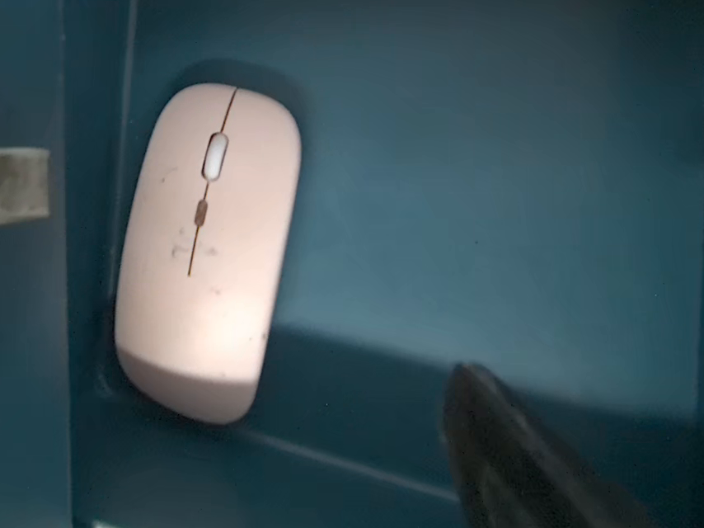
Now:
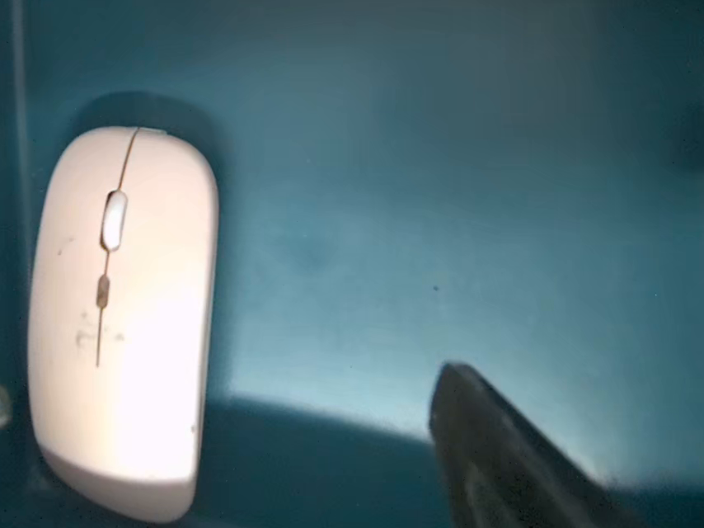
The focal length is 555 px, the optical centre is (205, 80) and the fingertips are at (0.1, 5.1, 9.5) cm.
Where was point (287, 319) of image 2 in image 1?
[345, 260]
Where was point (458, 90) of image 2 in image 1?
[506, 84]
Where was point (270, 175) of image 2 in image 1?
[341, 139]
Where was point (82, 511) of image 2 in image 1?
[143, 413]
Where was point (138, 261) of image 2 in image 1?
[233, 192]
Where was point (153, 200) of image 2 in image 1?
[250, 144]
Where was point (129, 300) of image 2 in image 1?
[222, 222]
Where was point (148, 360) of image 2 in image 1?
[234, 272]
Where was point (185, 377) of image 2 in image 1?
[258, 295]
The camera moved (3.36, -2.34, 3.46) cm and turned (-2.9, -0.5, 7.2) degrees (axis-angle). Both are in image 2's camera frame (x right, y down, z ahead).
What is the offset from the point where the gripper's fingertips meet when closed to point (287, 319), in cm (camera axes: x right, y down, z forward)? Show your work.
Match in image 1: (345, 260)
Lens distortion: small
Without the rotation = (345, 260) rotated by (2.9, 0.5, -7.2) degrees = (368, 211)
Disparity in y = 211 - 319 = -108 px
Pixels from centre = 211 - 80 = 131 px
Depth = (focal length * move down - pixels from centre * move ahead) / disparity = (555 * (-2.34) - 131 * 3.46) / (-108) = (-1298.7 - 453.26) / (-108) = -1751.96 / (-108) = 16.2 cm
Right of the camera ~ 2.4 cm
Down from the camera ~ 6.5 cm
From the fingertips = (right, down, depth) - fingertips = (2.4, 6.5, 16.2) - (0.1, 5.1, 9.5) = (2.3, 1.4, 6.7) cm
Between the fingers? no
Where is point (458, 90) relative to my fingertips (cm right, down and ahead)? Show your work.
Match in image 1: (506, 84)
Lens distortion: small
Without the rotation = (506, 84) rotated by (2.9, 0.5, -7.2) degrees = (509, 18)
Disparity in y = 18 - 90 = -72 px
Pixels from centre = 18 - 80 = -62 px
Depth = (focal length * move down - pixels from centre * move ahead) / disparity = (555 * (-2.34) - (-62) * 3.46) / (-72) = (-1298.7 - (-214.52)) / (-72) = -1084.18 / (-72) = 15.1 cm
Right of the camera = (x - centre x) * depth / focal length = (458 - 205) * 15.1 / 555 = 6.9 cm
Down from the camera = (y - centre y) * depth / focal length = (90 - 80) * 15.1 / 555 = 0.3 cm
From the fingertips = (right, down, depth) - fingertips = (6.9, 0.3, 15.1) - (0.1, 5.1, 9.5) = (6.8, -4.8, 5.6) cm
Between the fingers? no
